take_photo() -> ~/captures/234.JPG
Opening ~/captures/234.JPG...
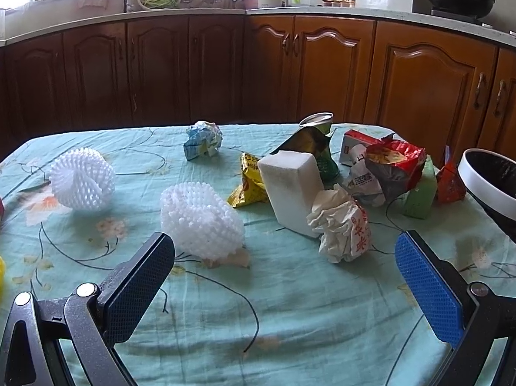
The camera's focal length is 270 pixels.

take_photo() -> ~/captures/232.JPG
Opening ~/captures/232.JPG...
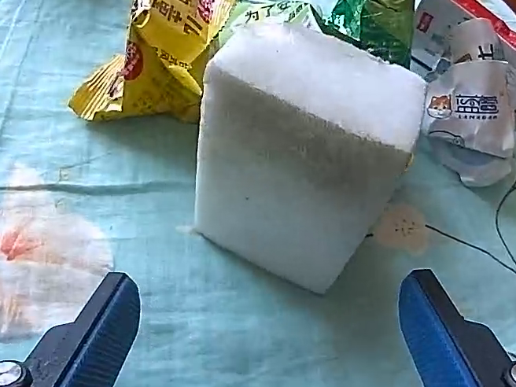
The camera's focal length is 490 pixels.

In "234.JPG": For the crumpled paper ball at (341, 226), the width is 4.3 centimetres.
